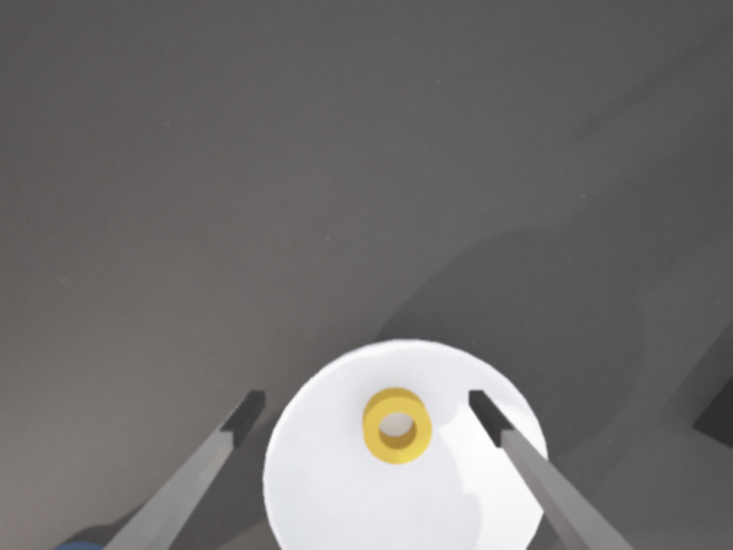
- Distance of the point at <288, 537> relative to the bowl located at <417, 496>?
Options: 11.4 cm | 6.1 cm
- 11.4 cm
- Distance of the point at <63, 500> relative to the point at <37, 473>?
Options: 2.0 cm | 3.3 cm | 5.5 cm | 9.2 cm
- 3.3 cm
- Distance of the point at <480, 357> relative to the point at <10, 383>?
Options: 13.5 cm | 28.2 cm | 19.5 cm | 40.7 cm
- 40.7 cm
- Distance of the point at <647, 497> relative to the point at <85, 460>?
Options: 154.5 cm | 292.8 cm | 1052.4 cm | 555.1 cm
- 154.5 cm
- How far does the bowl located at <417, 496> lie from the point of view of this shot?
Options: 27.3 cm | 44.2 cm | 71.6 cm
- 27.3 cm
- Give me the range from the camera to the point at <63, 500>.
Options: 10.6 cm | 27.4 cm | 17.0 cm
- 27.4 cm
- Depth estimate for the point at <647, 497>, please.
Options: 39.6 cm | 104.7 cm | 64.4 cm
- 104.7 cm
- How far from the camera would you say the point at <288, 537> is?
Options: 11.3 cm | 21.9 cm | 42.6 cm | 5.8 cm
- 21.9 cm
